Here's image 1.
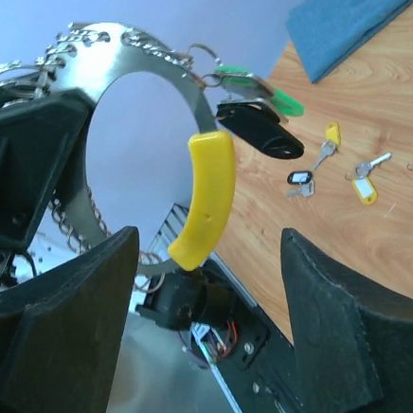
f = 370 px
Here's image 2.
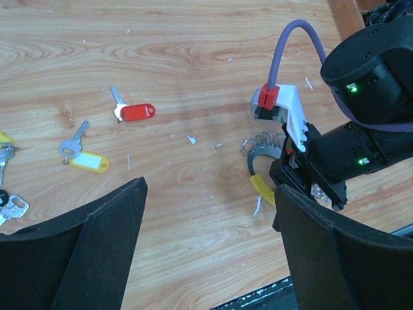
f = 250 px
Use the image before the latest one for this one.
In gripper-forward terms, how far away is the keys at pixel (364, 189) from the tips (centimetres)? It's 22.8 cm.
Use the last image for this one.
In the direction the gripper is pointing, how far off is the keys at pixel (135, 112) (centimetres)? 18.9 cm.
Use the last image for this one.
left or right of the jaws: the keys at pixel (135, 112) Looks like left.
